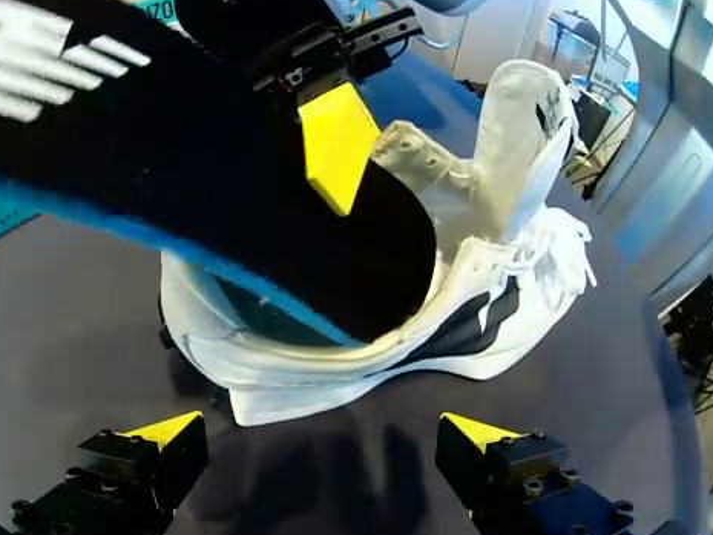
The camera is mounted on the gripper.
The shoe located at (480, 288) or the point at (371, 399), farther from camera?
point at (371, 399)
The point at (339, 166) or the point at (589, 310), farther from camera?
point at (589, 310)
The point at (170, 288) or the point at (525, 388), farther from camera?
point at (525, 388)
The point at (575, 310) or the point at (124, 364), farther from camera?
point at (575, 310)
